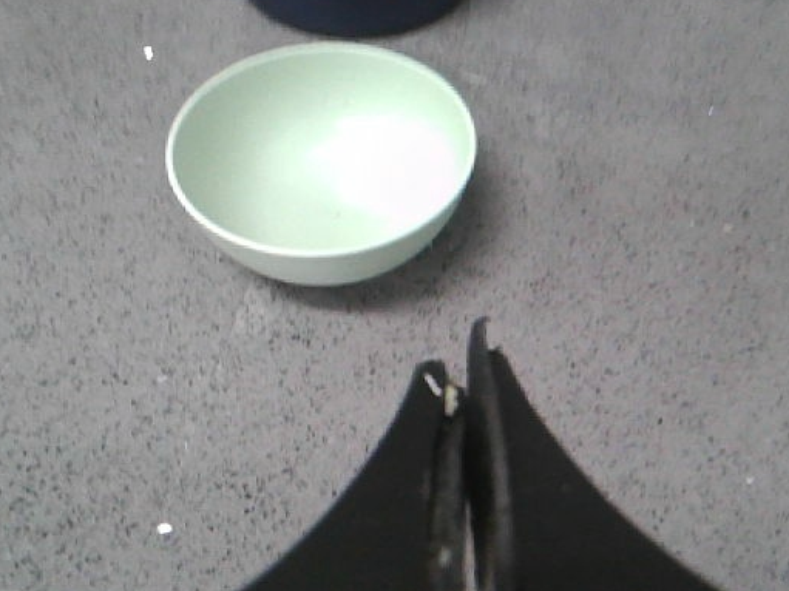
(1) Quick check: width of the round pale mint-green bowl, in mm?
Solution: 130 mm.
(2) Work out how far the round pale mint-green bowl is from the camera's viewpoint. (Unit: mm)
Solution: 397 mm.
